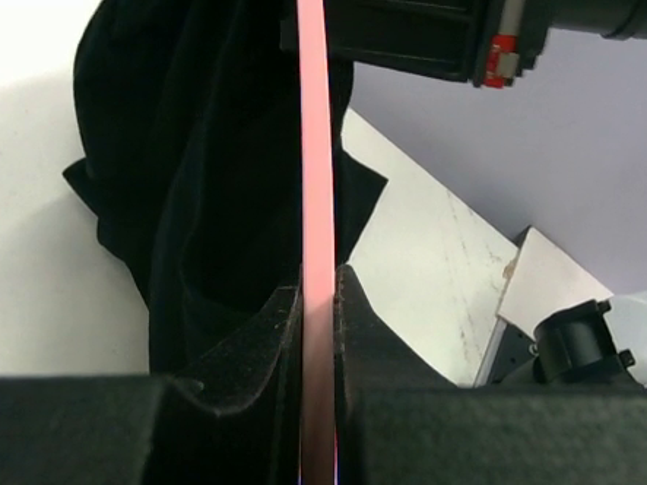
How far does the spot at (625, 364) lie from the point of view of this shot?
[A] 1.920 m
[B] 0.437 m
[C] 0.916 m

B

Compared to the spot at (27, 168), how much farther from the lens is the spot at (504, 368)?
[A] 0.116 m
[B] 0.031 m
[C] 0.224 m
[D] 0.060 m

A

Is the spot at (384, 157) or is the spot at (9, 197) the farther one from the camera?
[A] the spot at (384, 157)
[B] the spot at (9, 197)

A

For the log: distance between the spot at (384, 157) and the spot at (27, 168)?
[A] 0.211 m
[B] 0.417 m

B

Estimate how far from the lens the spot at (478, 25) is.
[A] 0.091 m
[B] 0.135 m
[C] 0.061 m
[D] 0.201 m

D

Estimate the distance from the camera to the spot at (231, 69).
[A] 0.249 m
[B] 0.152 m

A

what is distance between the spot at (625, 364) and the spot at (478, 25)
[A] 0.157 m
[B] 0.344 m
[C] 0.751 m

B

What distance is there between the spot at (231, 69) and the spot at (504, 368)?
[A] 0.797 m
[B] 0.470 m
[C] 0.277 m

B

